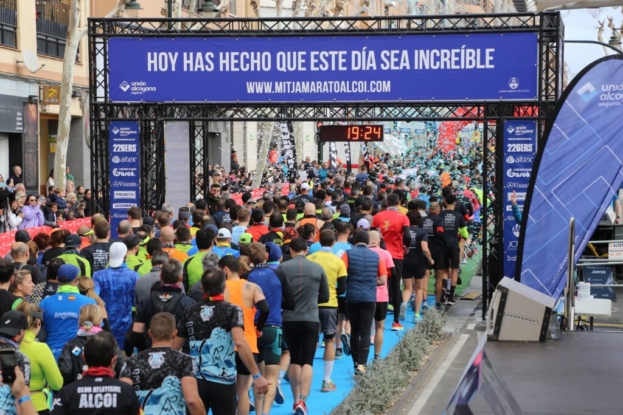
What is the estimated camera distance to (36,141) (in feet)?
101

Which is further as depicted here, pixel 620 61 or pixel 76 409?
pixel 620 61

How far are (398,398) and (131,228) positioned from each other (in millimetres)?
4025

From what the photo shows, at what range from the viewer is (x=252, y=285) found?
812cm

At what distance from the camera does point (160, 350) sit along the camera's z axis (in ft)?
19.3

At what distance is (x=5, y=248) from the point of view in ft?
49.3

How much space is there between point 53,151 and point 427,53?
2172 cm

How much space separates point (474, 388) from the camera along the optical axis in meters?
4.15

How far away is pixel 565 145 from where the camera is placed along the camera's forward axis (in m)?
9.25

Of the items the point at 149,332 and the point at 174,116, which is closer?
the point at 149,332

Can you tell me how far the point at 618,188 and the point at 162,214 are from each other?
18.3ft

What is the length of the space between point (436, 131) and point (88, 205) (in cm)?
1091

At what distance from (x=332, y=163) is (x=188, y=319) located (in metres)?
40.0

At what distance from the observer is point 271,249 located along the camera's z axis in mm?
9406

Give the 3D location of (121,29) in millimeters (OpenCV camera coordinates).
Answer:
(-3526, -3317, 16312)

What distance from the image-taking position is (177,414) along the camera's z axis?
19.5 ft

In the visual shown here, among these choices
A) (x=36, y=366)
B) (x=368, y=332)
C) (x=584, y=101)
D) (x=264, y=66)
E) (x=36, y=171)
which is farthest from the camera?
(x=36, y=171)

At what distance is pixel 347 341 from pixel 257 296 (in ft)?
16.3

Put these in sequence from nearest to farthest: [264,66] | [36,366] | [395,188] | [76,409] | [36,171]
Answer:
[76,409] → [36,366] → [264,66] → [395,188] → [36,171]

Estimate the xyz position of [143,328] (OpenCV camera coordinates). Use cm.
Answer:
(-153, 110, 798)

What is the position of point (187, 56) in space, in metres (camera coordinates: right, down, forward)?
(-2.27, -2.76, 16.02)

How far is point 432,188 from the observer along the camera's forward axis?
74.3 ft

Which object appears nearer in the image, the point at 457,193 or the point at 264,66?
the point at 264,66
